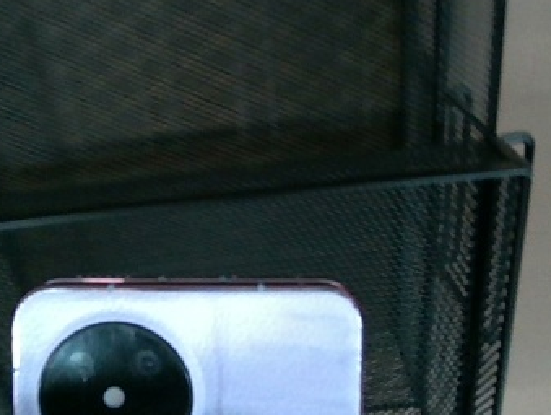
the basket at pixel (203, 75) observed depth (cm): 34
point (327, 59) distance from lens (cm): 34
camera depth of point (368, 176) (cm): 21
